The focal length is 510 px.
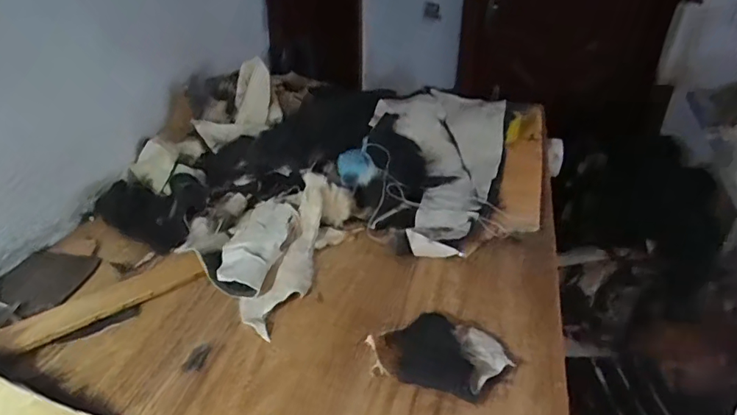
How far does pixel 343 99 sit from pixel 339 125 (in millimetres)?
73

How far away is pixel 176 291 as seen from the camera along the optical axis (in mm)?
701

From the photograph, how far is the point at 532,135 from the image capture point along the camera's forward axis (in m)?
1.161

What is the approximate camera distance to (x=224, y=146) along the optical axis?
3.161 feet

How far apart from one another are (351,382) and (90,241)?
51.6cm

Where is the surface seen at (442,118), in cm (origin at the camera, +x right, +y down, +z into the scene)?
(16.1, -19.4, 110.4)

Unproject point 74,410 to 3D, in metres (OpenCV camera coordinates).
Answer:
(-0.299, 0.207, 0.517)

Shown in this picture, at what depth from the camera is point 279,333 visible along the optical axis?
62.6cm

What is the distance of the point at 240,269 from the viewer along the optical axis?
0.671 m

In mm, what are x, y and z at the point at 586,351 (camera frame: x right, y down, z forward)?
(816, 538, 1898)

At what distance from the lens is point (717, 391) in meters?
1.560

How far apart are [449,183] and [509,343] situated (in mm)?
368

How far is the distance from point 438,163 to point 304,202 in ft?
0.989

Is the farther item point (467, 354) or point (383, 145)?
point (383, 145)

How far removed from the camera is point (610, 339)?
1905 mm

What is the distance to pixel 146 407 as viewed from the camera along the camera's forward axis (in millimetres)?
539

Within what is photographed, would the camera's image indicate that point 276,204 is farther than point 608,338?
No

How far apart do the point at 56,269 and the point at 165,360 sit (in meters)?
0.278

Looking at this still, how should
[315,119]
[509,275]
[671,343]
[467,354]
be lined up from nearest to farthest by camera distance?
1. [467,354]
2. [509,275]
3. [315,119]
4. [671,343]

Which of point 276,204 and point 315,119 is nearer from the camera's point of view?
point 276,204

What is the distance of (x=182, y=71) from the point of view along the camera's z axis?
1.110 meters

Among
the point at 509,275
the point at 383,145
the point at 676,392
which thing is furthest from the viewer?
the point at 676,392

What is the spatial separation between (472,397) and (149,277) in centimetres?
46.0
